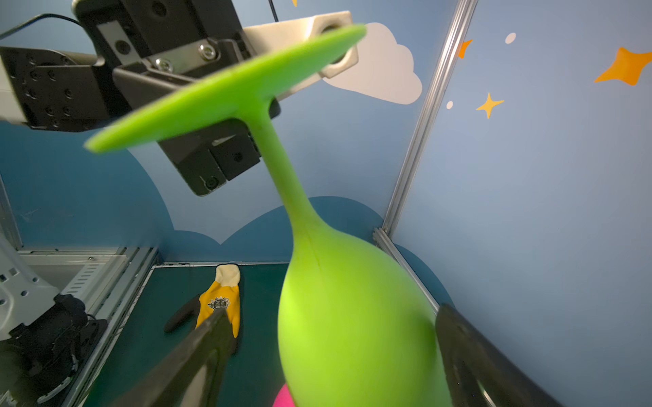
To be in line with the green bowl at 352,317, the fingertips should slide 1.0 cm to the right.
